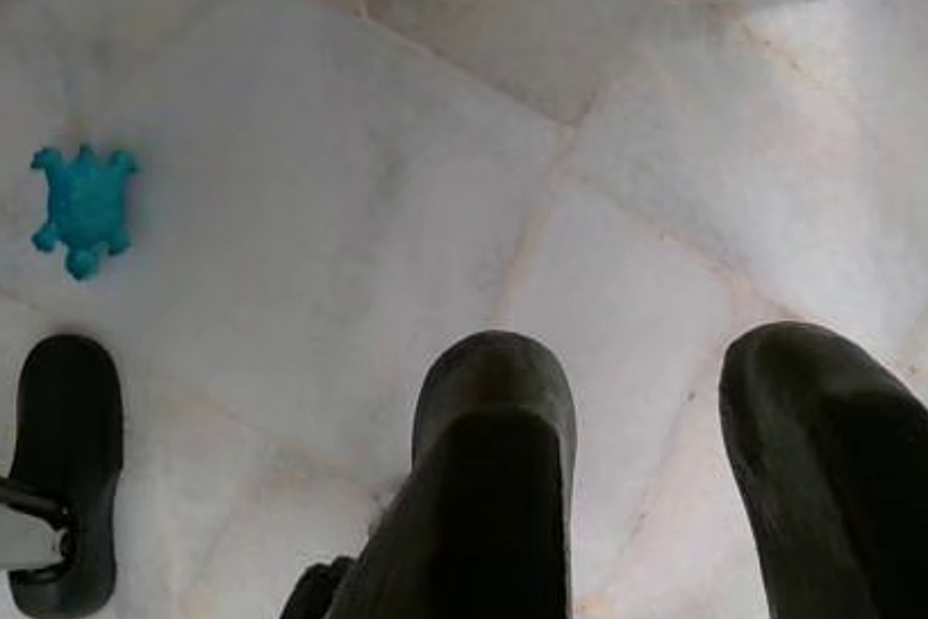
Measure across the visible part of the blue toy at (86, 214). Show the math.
Actual size ≈ 9.2 cm
Opposite edges: (84, 144), (88, 278)
Size in the image = √((88 − 84)² + (278 − 144)²) = 134 px
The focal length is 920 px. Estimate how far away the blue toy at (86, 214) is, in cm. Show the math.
Depth = focal length × actual size ÷ size in the image = 920 × 9.2 ÷ 134 = 63.2 cm
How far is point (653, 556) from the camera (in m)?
0.64
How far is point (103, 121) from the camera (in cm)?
64.2
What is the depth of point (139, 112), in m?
0.64
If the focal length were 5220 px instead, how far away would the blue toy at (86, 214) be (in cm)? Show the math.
Depth = focal length × actual size ÷ size in the image = 5220 × 9.2 ÷ 134 = 358.4 cm
